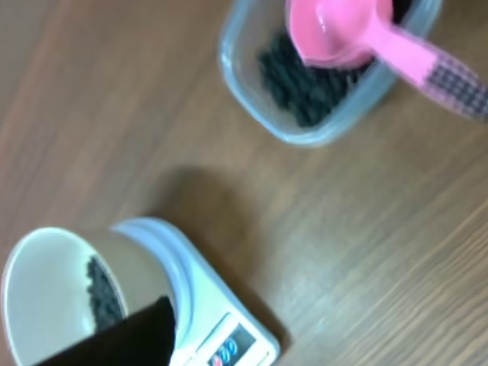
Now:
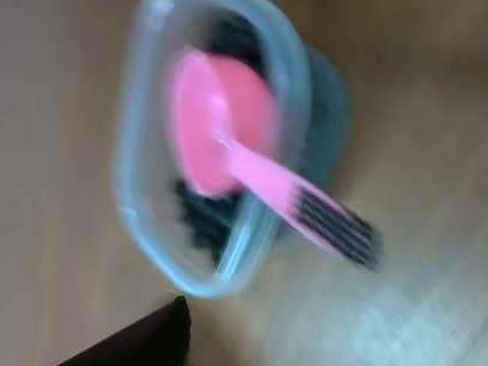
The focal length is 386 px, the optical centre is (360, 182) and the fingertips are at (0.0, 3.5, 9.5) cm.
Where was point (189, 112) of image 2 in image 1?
out of view
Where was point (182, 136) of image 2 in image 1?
[293, 10]
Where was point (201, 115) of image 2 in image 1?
out of view
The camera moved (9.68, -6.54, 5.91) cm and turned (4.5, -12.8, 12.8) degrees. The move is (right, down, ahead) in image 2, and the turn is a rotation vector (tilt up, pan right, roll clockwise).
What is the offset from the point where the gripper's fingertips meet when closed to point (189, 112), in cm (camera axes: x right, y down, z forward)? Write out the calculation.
In image 1: out of view, so can't triangulate
Estimated depth ≈ 22.0 cm
Right of the camera = (x − centre x) × depth ÷ focal length = (189 − 360) × 22.0 ÷ 386 = -9.7 cm
Down from the camera = (y − centre y) × depth ÷ focal length = (112 − 182) × 22.0 ÷ 386 = -4.0 cm
Offset = (right, down, depth) − fingertips = (-9.7, -4.0, 22.0) − (0.0, 3.5, 9.5) = (-9.7, -7.5, 12.5) cm
Between the fingers? no
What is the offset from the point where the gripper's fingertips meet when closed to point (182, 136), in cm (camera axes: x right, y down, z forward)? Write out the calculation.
In image 1: (293, 10)
Lens distortion: small
Corrected for the turn = (293, 10) rotated by (-4.5, 12.8, -12.8) degrees = (349, 57)
Parallax in x = 349 − 182 = 167 px
Pixels from centre = 349 − 360 = -11 px
Depth = (focal length × move right − pixels from centre × move ahead) ÷ parallax = (386 × 9.68 − (-11) × 5.91) ÷ 167 = (3736.48 − (-65.01)) ÷ 167 = 3801.49 ÷ 167 = 22.8 cm
Right of the camera = (x − centre x) × depth ÷ focal length = (182 − 360) × 22.8 ÷ 386 = -10.5 cm
Down from the camera = (y − centre y) × depth ÷ focal length = (136 − 182) × 22.8 ÷ 386 = -2.7 cm
Offset = (right, down, depth) − fingertips = (-10.5, -2.7, 22.8) − (0.0, 3.5, 9.5) = (-10.5, -6.2, 13.3) cm
Between the fingers? no
